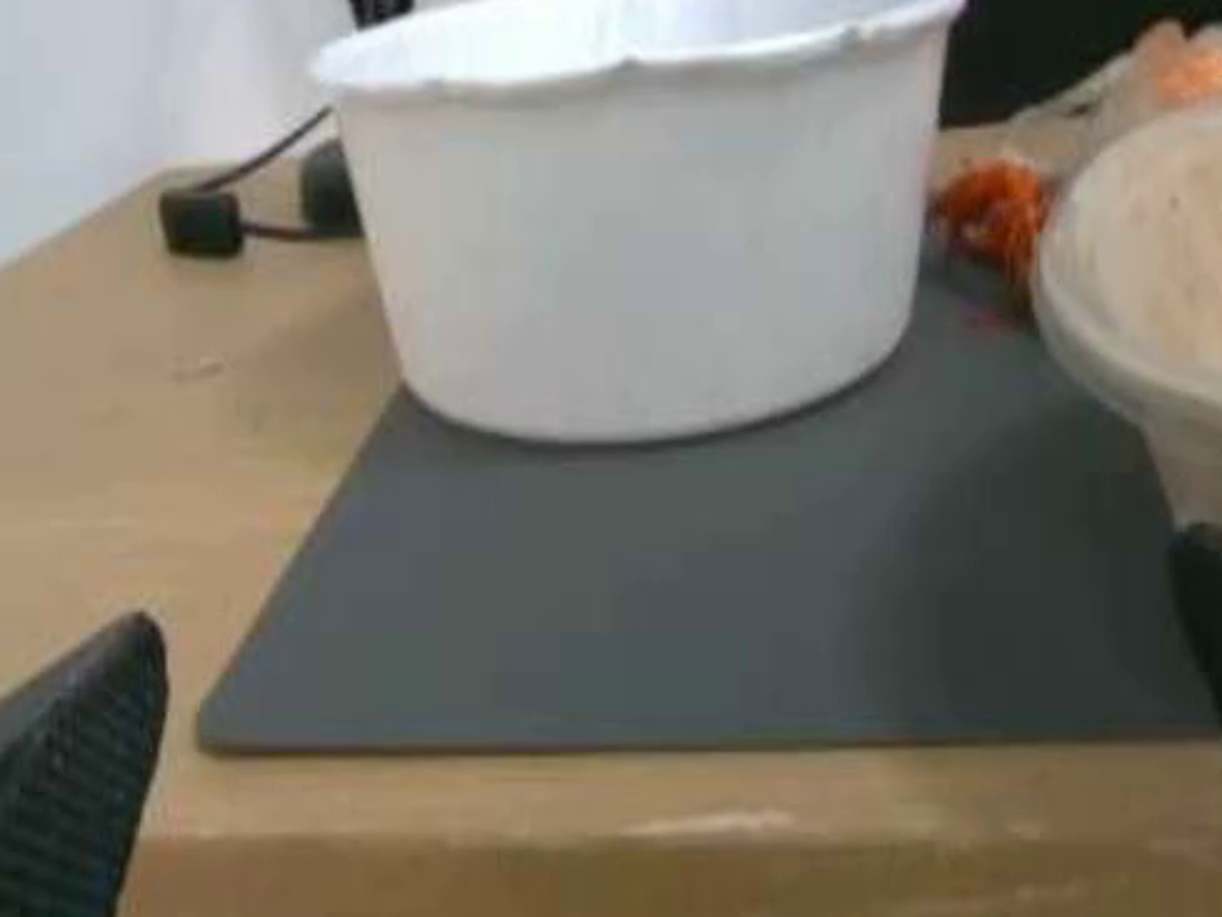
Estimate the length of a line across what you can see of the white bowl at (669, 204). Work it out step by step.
Real size ≈ 18.3 cm
Endpoints: (368, 240), (926, 175)
Apparent size = √((926 - 368)² + (240 - 175)²) = 562 px
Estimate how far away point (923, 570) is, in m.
0.308
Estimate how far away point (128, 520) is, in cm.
40.2
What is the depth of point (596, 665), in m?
0.293
